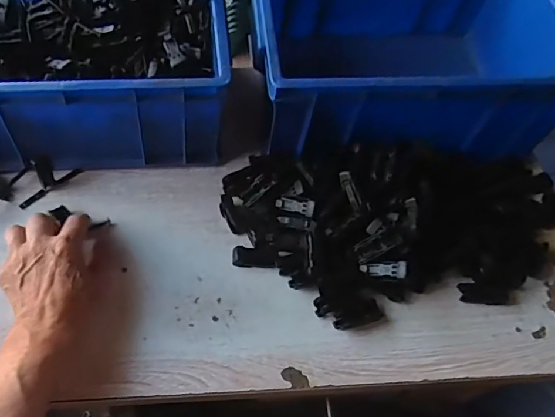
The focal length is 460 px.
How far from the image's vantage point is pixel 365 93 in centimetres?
49.8

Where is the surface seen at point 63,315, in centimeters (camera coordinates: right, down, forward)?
(-19.4, 9.6, 38.4)

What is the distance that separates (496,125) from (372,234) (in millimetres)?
174

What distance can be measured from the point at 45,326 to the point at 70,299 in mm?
35

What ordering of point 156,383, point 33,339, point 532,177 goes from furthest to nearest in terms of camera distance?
point 532,177, point 156,383, point 33,339

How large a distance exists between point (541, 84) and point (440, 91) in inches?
3.28

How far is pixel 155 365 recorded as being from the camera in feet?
1.39

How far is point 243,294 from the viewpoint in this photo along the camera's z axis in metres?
0.48

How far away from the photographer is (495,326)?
0.50m

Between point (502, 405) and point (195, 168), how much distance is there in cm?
53.2

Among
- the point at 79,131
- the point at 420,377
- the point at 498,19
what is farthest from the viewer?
the point at 498,19

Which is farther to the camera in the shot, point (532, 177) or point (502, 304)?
point (532, 177)

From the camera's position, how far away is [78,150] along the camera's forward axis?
52.8cm

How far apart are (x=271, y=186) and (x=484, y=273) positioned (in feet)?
0.79

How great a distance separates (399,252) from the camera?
49.4 cm

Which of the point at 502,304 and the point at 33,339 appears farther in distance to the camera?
the point at 502,304

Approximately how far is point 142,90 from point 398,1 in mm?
406

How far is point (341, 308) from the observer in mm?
481

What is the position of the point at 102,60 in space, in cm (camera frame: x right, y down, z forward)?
(-21.2, -17.6, 55.3)

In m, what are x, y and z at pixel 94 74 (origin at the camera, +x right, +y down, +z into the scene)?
(-0.223, -0.160, 0.553)

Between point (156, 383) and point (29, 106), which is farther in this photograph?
point (29, 106)

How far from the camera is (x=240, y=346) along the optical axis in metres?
0.45

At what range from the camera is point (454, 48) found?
746 mm
